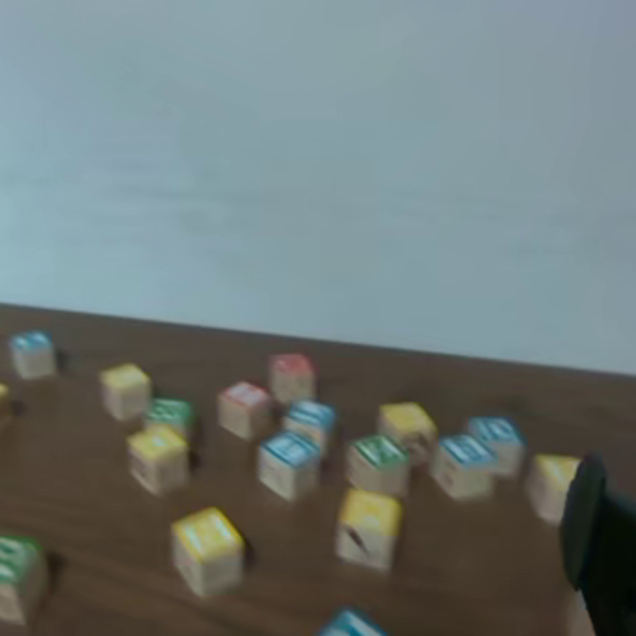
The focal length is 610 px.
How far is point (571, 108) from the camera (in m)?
0.494
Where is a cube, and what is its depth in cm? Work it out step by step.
Pixel: (369, 519)
Edges: (361, 564), (376, 493)
Size in pixels = sqrt((376 - 361)^2 + (564 - 493)^2) = 73 px
Physical size: about 4.3 cm
Depth = focal length * physical size / size in pixels = 610 * 4.3 / 73 = 35.9 cm
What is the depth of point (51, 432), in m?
0.478
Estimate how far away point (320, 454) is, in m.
0.447
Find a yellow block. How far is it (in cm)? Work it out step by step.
Pixel: (205, 530)
Edges: (183, 543), (232, 526)
Size in pixels = sqrt((232 - 183)^2 + (543 - 526)^2) = 52 px
Physical size: about 3.0 cm
Depth = focal length * physical size / size in pixels = 610 * 3.0 / 52 = 35.2 cm
